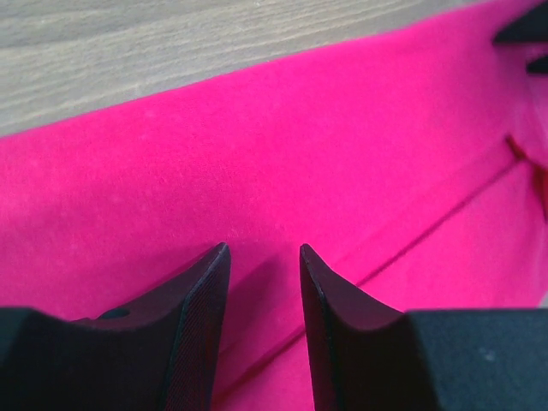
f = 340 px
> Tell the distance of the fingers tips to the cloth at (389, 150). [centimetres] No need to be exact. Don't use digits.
twelve centimetres
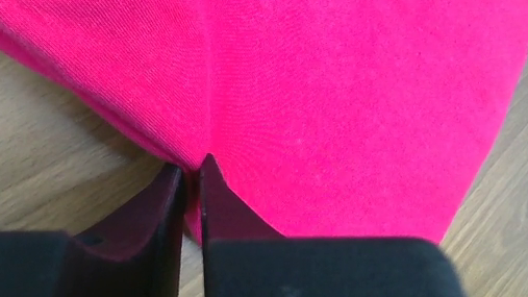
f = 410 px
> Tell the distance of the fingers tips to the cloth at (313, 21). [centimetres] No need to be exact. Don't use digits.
eight centimetres
